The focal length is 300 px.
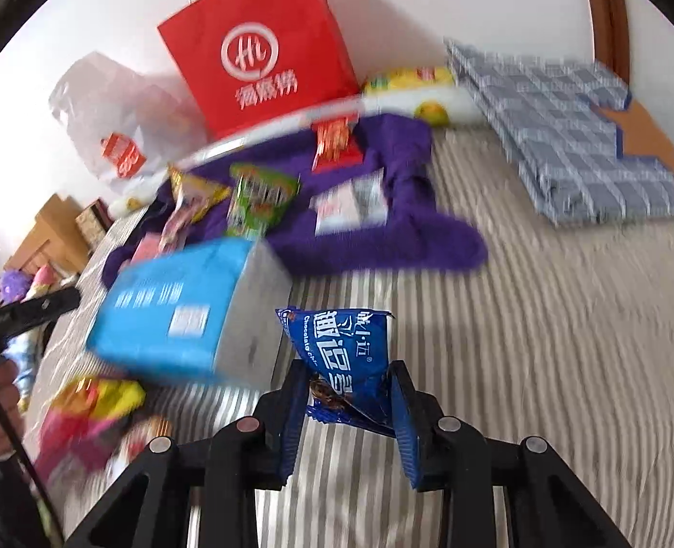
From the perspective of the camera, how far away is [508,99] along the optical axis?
0.209 meters

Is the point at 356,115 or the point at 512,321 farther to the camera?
the point at 356,115

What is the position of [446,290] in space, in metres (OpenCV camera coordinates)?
(0.069, 0.010, 0.178)

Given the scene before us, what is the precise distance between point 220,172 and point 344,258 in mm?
272

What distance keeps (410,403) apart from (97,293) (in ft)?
1.464

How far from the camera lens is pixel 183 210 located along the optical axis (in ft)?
0.976

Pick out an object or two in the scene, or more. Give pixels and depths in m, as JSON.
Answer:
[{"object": "bed", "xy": [545, 344], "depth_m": 0.134}]

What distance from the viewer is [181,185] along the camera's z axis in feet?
1.014

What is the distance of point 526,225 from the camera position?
7.54 inches

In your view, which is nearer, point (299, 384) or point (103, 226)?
point (299, 384)

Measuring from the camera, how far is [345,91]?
0.340 m

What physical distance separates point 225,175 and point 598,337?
1.404 ft

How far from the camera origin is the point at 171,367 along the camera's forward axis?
0.438ft

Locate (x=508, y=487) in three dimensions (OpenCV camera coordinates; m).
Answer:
(0.047, 0.058, 0.055)

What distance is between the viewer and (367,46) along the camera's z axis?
0.378m

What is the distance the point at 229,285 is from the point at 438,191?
0.189 meters

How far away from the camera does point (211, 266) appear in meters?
0.163
